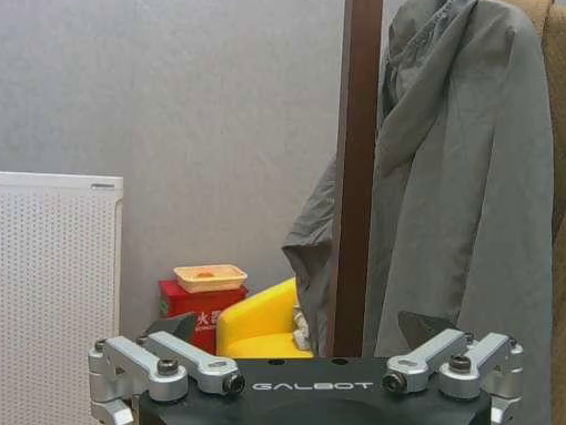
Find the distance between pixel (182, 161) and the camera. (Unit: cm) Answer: I'd estimate 182.9 centimeters.
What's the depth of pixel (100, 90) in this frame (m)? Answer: It's 1.601 meters away.
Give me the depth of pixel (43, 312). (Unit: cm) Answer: The depth is 123.0 centimeters.
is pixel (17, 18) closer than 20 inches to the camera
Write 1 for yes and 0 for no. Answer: 0
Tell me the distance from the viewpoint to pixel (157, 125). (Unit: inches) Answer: It's 68.8 inches away.
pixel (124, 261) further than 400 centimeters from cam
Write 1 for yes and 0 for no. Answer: 0
